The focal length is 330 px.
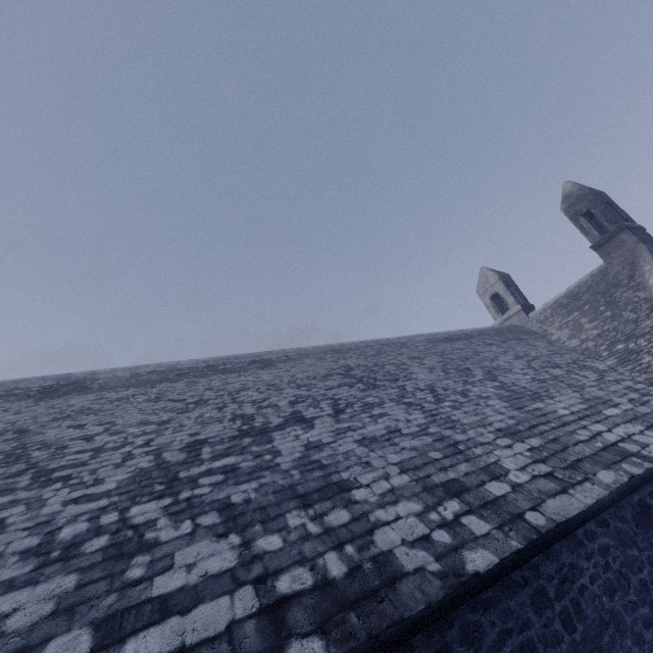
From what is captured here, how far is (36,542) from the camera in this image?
12.1ft

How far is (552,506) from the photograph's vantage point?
435 cm

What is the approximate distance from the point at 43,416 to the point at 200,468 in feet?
15.0

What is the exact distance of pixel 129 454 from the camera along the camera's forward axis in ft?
18.0

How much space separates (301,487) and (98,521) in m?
2.52

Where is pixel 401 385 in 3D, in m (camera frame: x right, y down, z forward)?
(1.98, 1.55, 8.63)

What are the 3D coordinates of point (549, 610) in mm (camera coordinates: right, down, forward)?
(2474, 3153, 3623)

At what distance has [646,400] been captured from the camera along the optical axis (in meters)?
7.97

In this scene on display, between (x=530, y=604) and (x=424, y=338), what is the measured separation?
11367 mm

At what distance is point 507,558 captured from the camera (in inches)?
141

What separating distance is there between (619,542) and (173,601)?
5.63 metres

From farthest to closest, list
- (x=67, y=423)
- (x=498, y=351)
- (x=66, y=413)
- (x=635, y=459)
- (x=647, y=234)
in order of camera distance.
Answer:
(x=647, y=234)
(x=498, y=351)
(x=66, y=413)
(x=67, y=423)
(x=635, y=459)

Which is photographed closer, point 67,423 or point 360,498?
point 360,498

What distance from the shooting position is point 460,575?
3.34 metres

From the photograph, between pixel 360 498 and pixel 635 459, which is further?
pixel 635 459

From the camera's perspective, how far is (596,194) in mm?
14094

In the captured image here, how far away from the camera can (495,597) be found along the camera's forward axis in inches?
138

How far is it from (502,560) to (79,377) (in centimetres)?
1028

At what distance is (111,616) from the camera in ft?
9.53

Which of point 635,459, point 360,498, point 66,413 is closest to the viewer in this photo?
point 360,498

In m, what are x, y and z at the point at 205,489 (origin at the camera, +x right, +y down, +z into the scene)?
(-1.69, 2.28, 4.57)

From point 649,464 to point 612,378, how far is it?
526 cm
